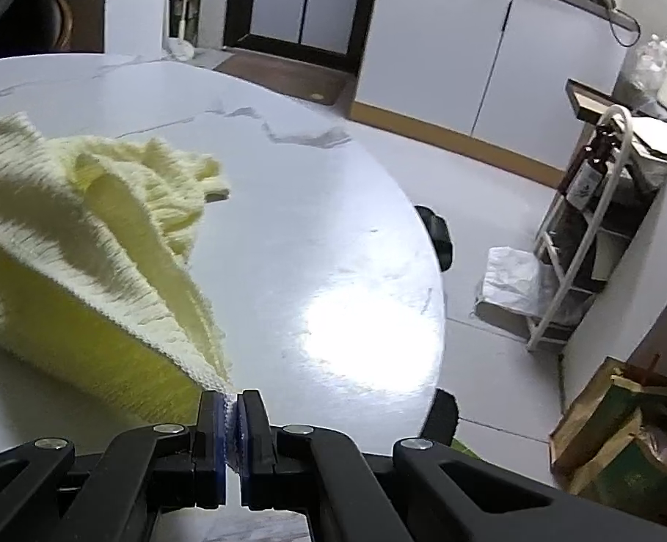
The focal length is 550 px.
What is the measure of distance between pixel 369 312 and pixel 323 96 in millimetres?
2152

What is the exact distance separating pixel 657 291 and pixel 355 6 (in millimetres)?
1960

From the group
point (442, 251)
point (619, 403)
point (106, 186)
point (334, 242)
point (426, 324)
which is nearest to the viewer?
point (106, 186)

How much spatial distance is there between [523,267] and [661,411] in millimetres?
573

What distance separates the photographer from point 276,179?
0.380 m

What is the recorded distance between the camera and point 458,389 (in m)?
1.239

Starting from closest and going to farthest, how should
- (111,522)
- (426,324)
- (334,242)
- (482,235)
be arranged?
(111,522) → (426,324) → (334,242) → (482,235)

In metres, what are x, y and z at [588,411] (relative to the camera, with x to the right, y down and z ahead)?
(0.555, 0.290, 1.045)

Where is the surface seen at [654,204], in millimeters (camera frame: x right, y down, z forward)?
(722, -143, 1054)

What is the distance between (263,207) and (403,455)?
27.9 centimetres

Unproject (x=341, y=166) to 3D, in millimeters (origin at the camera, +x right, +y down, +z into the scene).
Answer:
(7, -80, 414)

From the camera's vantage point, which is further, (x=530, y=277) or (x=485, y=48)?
(x=485, y=48)

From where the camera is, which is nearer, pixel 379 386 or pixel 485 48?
pixel 379 386

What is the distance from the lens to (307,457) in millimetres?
97

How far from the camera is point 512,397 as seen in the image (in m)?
1.260

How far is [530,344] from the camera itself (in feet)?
4.452

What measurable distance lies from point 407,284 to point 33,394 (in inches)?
8.41

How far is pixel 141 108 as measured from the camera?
427 mm

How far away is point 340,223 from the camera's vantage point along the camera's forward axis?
0.356 metres

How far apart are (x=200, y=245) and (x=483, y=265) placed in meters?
1.426

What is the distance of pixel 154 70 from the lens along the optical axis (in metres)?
0.495

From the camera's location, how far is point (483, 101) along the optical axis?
6.541 ft

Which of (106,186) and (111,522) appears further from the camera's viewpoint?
(106,186)
